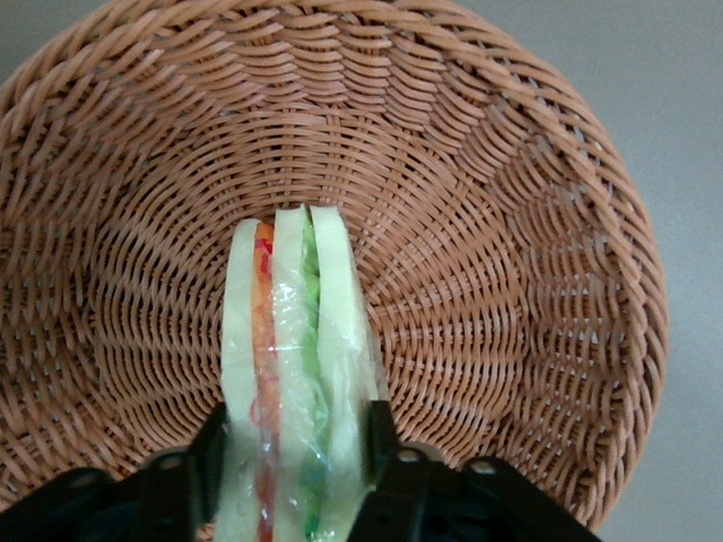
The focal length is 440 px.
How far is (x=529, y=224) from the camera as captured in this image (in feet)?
0.63

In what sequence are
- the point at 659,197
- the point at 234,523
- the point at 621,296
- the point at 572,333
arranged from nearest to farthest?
the point at 234,523 < the point at 621,296 < the point at 572,333 < the point at 659,197

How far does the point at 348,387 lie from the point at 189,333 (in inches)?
4.10

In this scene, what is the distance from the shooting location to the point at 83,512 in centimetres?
9.9

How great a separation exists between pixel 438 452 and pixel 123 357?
0.17 m

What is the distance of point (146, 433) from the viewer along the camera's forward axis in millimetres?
226

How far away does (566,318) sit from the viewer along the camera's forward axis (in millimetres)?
194

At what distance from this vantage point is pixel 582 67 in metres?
0.20

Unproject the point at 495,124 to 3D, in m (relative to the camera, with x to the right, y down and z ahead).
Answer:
(0.050, -0.058, 0.167)

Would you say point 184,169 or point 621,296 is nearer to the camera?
point 621,296

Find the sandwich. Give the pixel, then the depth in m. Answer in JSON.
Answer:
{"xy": [296, 373], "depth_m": 0.149}

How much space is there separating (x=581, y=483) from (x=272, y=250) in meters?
0.16

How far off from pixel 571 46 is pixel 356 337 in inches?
6.66

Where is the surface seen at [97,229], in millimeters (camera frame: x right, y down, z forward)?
(-126, -22, 206)

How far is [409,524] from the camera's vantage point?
85 mm

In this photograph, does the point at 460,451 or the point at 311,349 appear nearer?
the point at 311,349

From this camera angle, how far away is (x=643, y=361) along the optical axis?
0.17m

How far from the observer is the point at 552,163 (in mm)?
162
